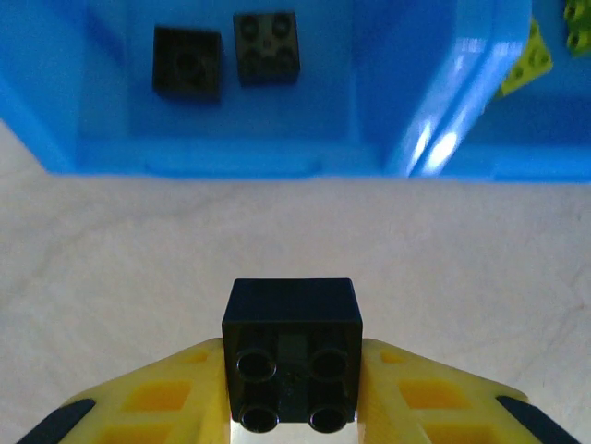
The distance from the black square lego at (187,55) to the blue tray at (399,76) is 0.104 m.
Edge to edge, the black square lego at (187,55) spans 0.032 m.
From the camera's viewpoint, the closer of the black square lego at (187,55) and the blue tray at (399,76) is the blue tray.
